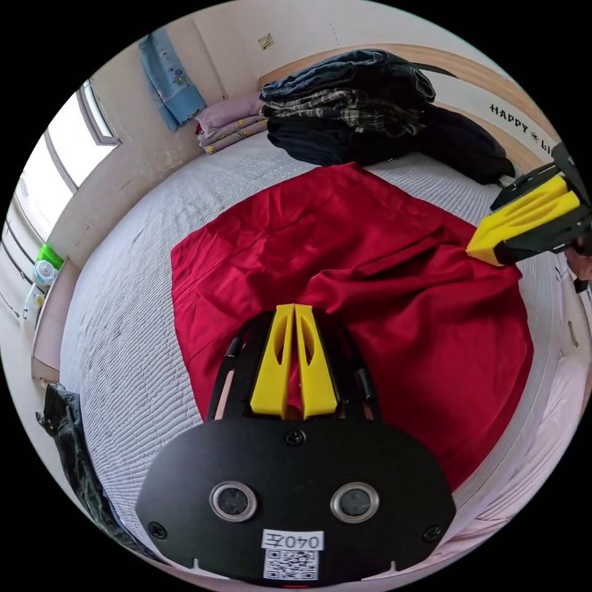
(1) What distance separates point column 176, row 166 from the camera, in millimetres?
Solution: Point column 176, row 166 sits about 1231 mm away.
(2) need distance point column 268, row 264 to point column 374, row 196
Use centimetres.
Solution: Estimated: 22.0 cm.
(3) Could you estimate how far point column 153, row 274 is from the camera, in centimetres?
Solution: 35.5 cm, roughly.
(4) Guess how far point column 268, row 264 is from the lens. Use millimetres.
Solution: I'd say 226 mm.
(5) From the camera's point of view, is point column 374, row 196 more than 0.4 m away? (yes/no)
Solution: No.
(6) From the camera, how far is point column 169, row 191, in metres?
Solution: It's 0.792 m away.
